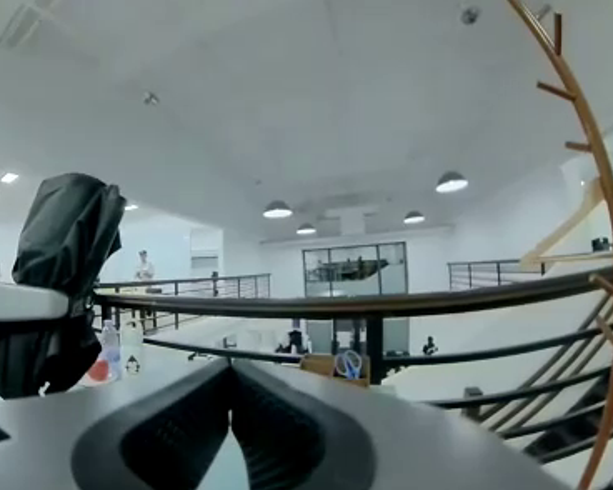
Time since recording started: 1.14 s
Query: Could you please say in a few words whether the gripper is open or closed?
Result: Closed, fingertips touching
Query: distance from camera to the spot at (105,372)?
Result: 0.62 m or so.
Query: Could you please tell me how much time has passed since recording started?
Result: 1.14 s have passed since recording started.
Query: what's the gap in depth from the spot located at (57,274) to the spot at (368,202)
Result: About 6.58 m.
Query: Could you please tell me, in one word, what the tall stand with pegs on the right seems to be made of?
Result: Wood
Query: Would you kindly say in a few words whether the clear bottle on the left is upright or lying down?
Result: Standing upright
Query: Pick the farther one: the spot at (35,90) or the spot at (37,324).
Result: Farther: the spot at (35,90)
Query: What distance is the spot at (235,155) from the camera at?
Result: Roughly 4.48 m from the viewpoint.
